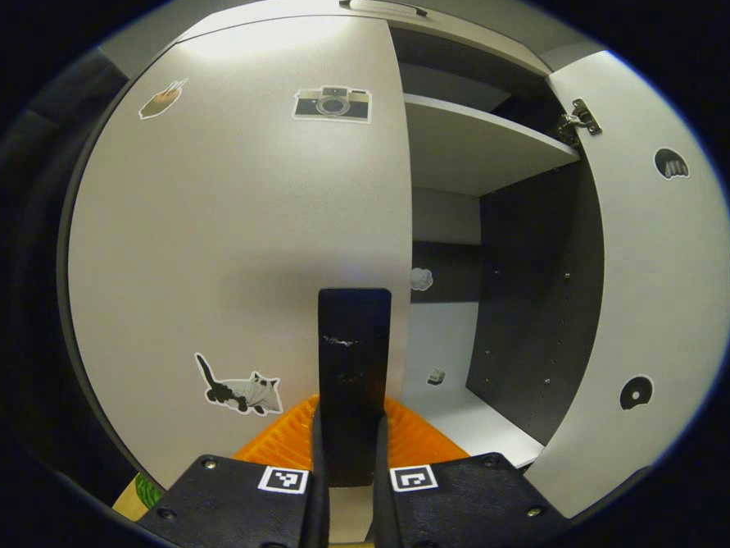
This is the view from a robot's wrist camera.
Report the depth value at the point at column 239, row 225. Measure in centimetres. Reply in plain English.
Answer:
Maybe 12 centimeters.
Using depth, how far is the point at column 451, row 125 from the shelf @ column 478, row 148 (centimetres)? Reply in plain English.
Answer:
Roughly 6 centimeters in a straight line.
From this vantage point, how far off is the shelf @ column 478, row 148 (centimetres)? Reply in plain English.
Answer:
Its depth is about 25 centimeters.
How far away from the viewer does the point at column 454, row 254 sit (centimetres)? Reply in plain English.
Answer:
It's 44 centimeters away.
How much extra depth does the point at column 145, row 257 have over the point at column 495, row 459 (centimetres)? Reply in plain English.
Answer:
Around 5 centimeters deeper.
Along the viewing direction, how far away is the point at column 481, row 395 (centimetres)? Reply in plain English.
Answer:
The depth is 42 centimeters.
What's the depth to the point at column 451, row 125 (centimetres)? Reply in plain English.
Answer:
It's 21 centimeters away.
